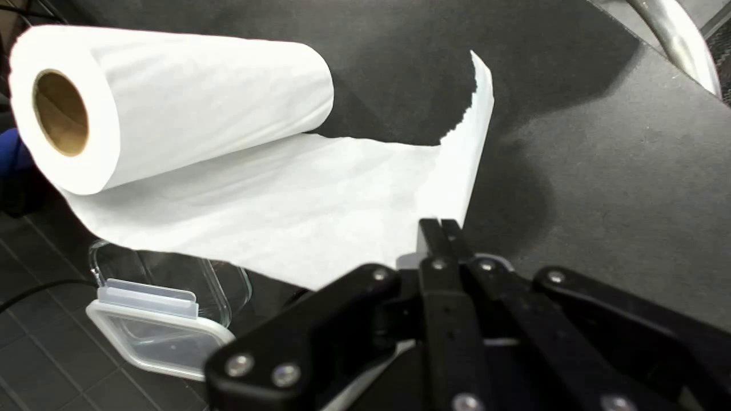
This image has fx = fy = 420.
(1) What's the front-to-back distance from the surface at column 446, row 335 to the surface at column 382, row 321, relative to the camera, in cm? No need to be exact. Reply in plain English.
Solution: The surface at column 382, row 321 sits deeper in the scene than the surface at column 446, row 335, by 3 cm.
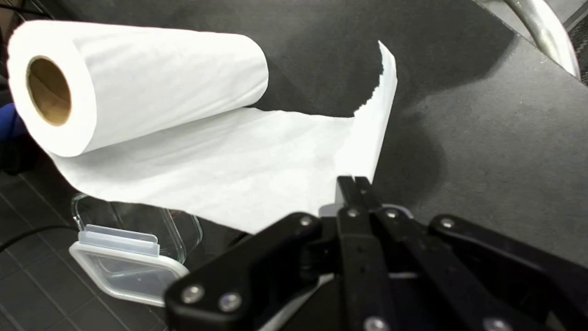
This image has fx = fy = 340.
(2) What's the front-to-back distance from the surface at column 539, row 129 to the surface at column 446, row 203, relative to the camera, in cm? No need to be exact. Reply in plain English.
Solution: The surface at column 446, row 203 sits deeper in the scene than the surface at column 539, row 129, by 5 cm.
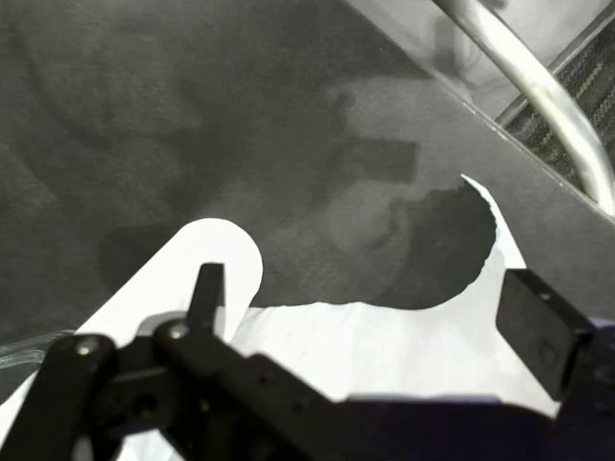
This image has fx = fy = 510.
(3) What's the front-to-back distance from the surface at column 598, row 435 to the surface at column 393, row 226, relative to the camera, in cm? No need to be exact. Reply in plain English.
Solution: The surface at column 393, row 226 sits deeper in the scene than the surface at column 598, row 435, by 28 cm.
